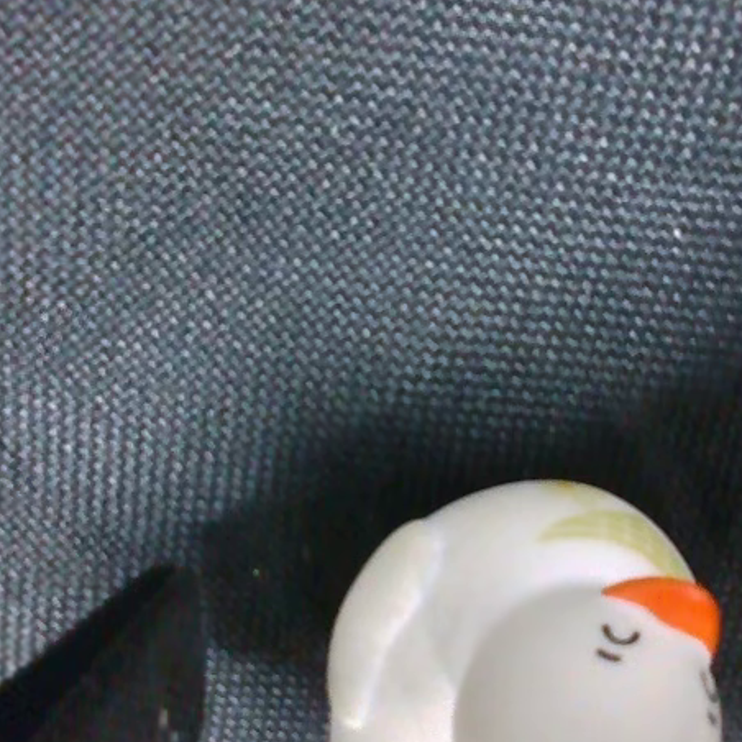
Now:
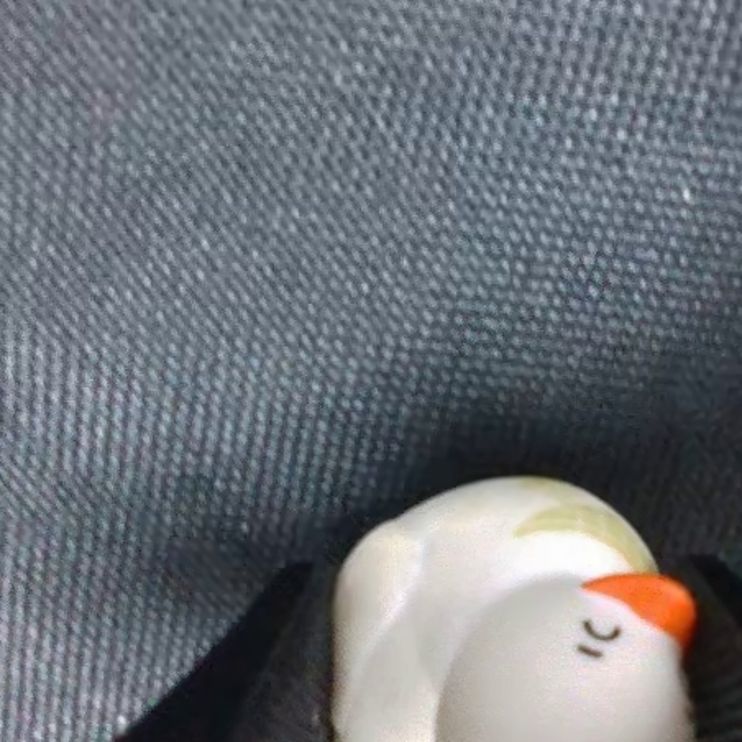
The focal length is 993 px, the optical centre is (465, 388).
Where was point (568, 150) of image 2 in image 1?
[560, 193]
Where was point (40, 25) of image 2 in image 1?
[45, 88]
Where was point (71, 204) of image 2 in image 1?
[80, 260]
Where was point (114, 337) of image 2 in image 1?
[124, 388]
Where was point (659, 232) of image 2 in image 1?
[651, 270]
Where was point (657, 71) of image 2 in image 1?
[644, 114]
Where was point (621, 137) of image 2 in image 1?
[611, 179]
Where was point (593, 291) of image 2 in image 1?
[590, 330]
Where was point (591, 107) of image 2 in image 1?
[581, 151]
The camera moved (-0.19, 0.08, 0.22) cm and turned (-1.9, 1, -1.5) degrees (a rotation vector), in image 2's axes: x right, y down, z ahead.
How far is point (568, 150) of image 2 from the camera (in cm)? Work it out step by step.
Match in image 1: (560, 193)
Lens distortion: small
Corrected for the turn = (560, 193) rotated by (1.9, -1, 1.5) degrees = (549, 161)
Parallax in x = 549 − 568 = -19 px
Pixels from centre = 549 − 465 = 84 px
Depth = (focal length × move right − pixels from centre × move ahead) / parallax = (993 × (-0.19) − 84 × 0.22) / (-19) = (-188.67 − 18.48) / (-19) = -207.15 / (-19) = 10.9 cm
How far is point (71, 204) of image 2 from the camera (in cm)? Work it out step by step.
Match in image 1: (80, 260)
Lens distortion: small
Corrected for the turn = (80, 260) rotated by (1.9, -1, 1.5) degrees = (62, 215)
Parallax in y = 215 − 204 = 11 px
Pixels from centre = 215 − 388 = -173 px
Depth = (focal length × move down − pixels from centre × move ahead) / parallax = (993 × 0.08 − (-173) × 0.22) / 11 = (79.44 − (-38.06)) / 11 = 117.5 / 11 = 10.7 cm
